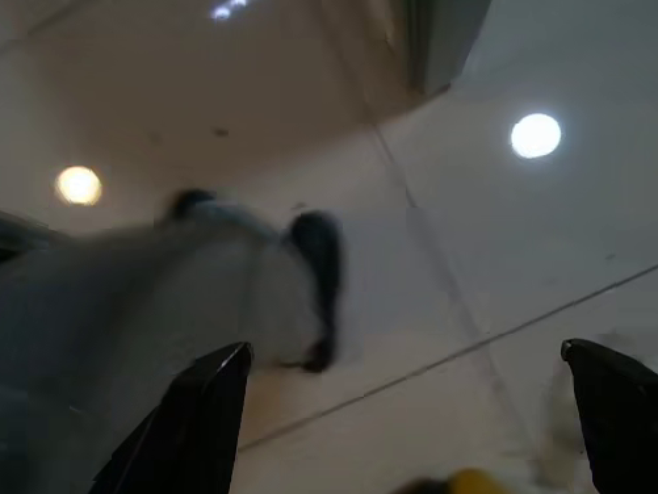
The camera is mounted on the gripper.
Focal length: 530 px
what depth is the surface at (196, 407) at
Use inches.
It's about 3.4 in away.
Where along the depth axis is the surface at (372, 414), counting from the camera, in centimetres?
Close to 62.7 cm.
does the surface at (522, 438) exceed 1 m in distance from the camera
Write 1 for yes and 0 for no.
0
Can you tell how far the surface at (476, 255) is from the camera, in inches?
It's 23.5 in away.
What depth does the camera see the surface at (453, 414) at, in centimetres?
About 60.9 cm.
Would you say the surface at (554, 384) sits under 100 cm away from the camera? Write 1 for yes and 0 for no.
1
